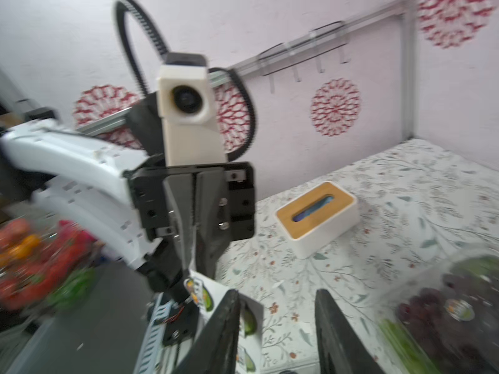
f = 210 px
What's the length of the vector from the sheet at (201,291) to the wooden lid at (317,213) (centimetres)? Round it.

41 centimetres

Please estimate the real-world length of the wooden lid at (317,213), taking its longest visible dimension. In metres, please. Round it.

0.17 metres

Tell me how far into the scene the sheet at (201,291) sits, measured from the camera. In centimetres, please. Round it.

10 centimetres

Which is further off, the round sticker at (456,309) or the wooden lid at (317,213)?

The wooden lid

